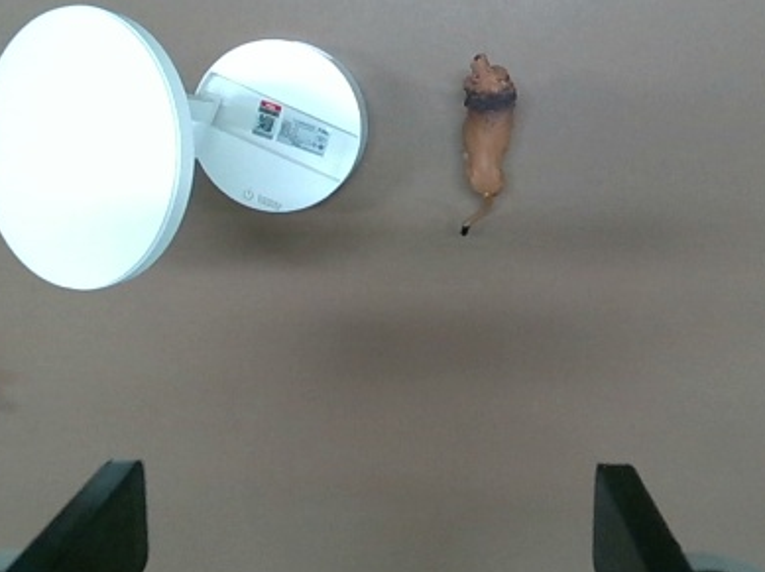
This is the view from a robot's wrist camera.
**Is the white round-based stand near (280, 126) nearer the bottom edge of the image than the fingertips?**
no

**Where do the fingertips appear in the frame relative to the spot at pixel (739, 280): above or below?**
below

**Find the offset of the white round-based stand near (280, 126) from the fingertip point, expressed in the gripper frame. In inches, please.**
left: 3.4 inches, up: 3.0 inches and forward: 14.3 inches

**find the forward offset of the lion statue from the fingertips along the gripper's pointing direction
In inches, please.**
13.0 inches

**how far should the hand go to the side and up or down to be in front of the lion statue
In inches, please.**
right: 2.0 inches and up: 2.7 inches

